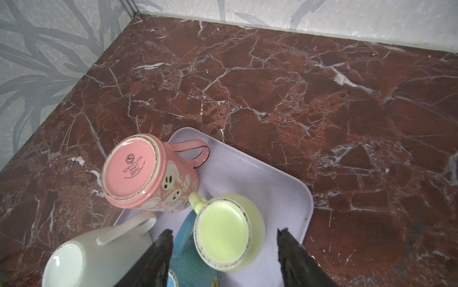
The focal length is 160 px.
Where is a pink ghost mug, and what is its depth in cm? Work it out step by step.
Location: (150, 179)
Edges: (150, 210), (158, 139)
Apparent size = sqrt((158 - 150)^2 + (210 - 139)^2) = 71 px
True size ≈ 8.4 cm
Distance = focal length * true size / apparent size = 160 * 8.4 / 71 = 18.9 cm
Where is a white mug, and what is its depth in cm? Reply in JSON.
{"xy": [93, 260], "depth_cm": 18.1}
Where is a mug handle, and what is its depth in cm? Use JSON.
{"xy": [110, 235], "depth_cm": 20.5}
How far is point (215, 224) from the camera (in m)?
0.159
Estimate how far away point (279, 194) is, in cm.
25.1
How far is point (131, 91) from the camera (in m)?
0.425
